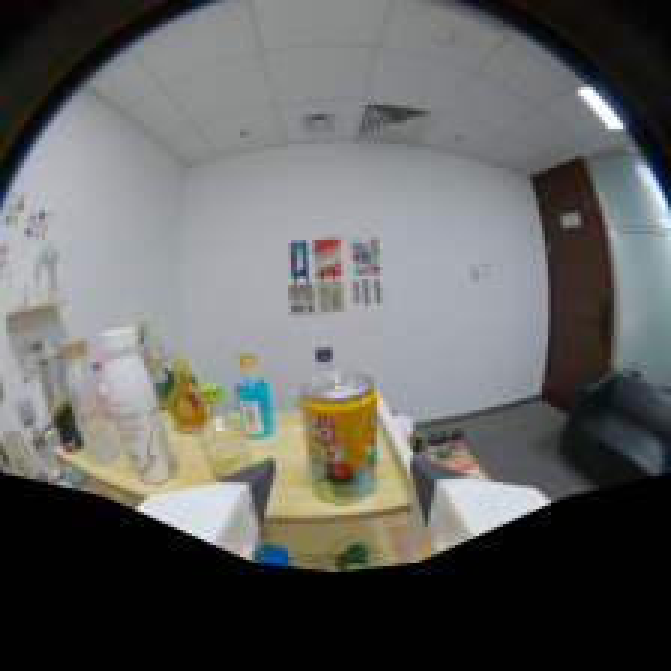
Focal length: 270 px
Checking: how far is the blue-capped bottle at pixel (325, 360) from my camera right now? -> 278mm
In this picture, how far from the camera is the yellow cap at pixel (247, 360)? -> 276mm
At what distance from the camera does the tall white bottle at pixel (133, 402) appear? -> 165mm
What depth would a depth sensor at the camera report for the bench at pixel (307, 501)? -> 179mm
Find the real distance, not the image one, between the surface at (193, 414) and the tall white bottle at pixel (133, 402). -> 123mm
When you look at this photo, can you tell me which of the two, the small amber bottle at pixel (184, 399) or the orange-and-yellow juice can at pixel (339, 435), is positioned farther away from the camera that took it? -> The small amber bottle
